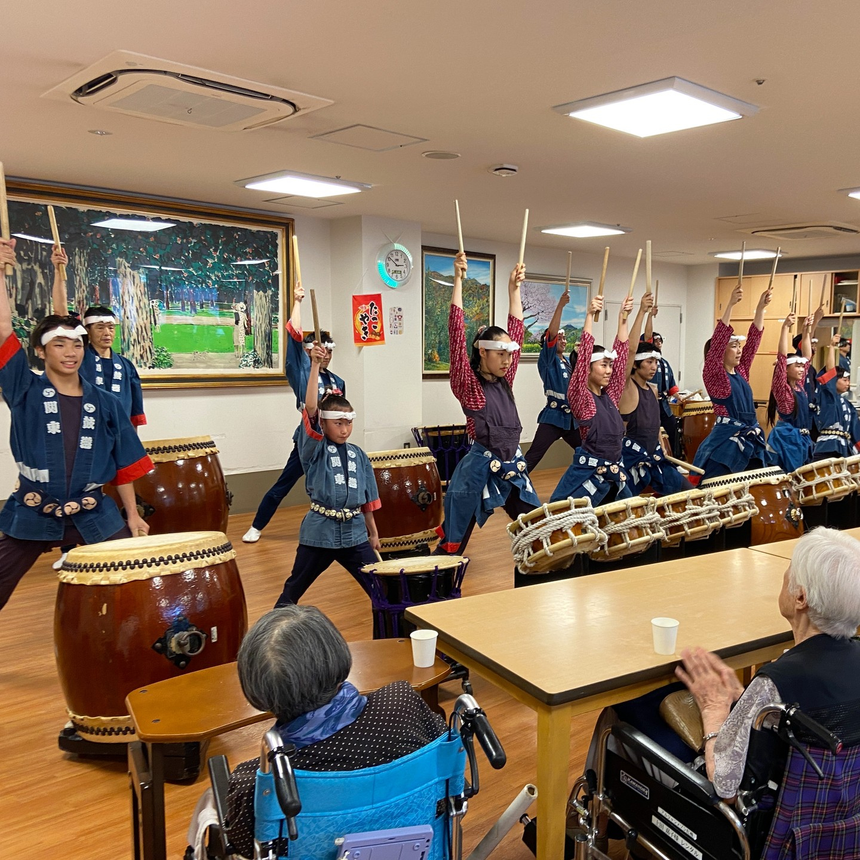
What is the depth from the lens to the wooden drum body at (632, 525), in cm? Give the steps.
Opposite edges: (590, 558), (656, 499)
Physical size parallel to the image plane ≈ 31.4 cm
Apparent size = √((656 - 590)² + (558 - 499)²) = 89 px
Focal length ≈ 830 px
Depth = focal length × physical size / apparent size = 830 × 31.4 / 89 = 292.8 cm
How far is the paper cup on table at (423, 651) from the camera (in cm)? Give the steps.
Opposite edges: (423, 629), (423, 668)
Physical size parallel to the image plane ≈ 9.2 cm
Apparent size = 668 - 629 = 39 px
Depth = focal length × physical size / apparent size = 830 × 9.2 / 39 = 195.8 cm
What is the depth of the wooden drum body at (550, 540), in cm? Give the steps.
Opposite edges: (512, 555), (596, 517)
Physical size parallel to the image plane ≈ 30.9 cm
Apparent size = √((596 - 512)² + (555 - 517)²) = 92 px
Depth = focal length × physical size / apparent size = 830 × 30.9 / 92 = 278.8 cm
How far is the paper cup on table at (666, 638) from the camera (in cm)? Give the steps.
Opposite edges: (665, 617), (665, 655)
Physical size parallel to the image plane ≈ 8.2 cm
Apparent size = 655 - 617 = 38 px
Depth = focal length × physical size / apparent size = 830 × 8.2 / 38 = 179.1 cm
